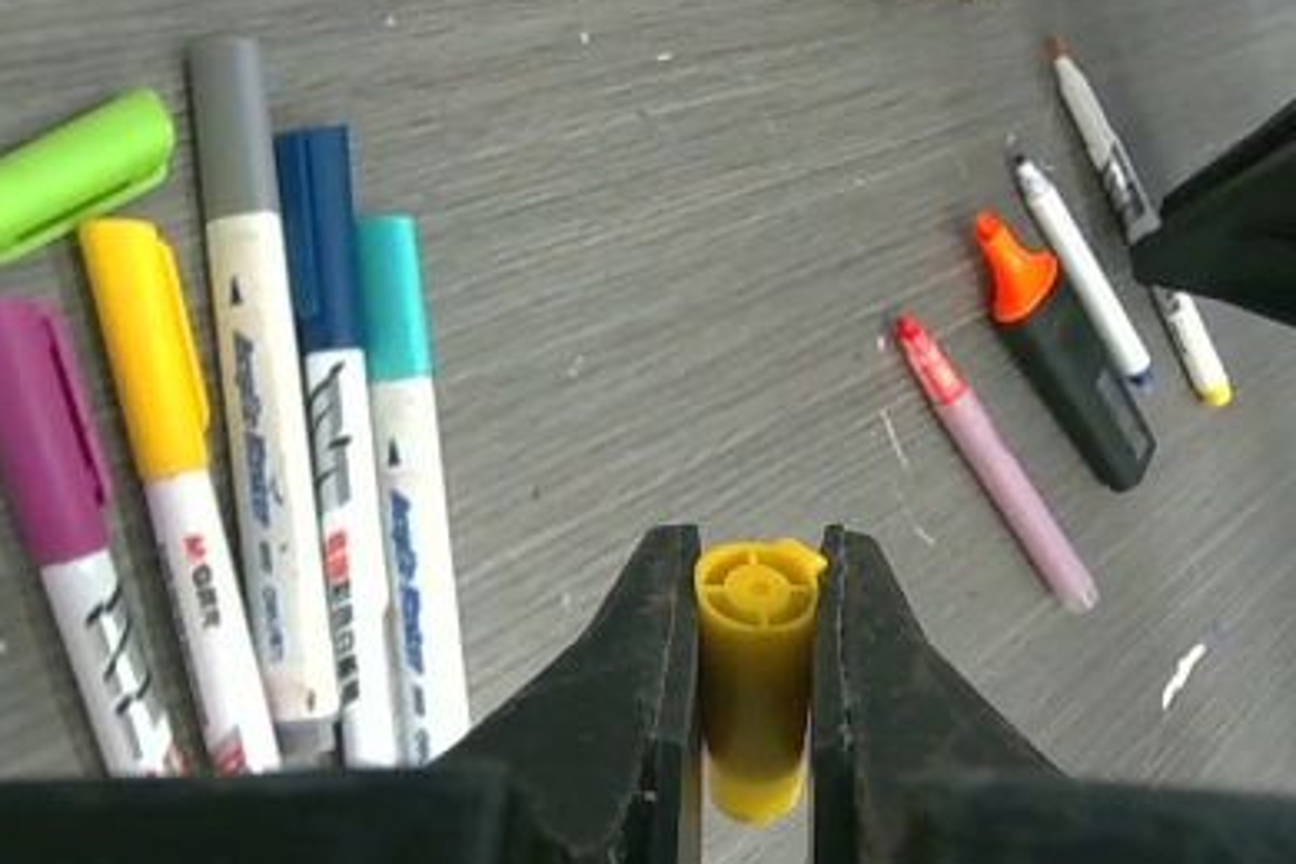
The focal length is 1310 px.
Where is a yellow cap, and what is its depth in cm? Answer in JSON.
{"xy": [134, 270], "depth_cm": 20.5}
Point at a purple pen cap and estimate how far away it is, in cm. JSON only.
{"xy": [14, 340], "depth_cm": 19.3}
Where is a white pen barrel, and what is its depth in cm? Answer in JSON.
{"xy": [184, 503], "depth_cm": 20.8}
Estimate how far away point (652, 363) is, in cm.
28.6
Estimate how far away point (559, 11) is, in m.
0.277
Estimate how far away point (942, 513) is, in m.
0.345
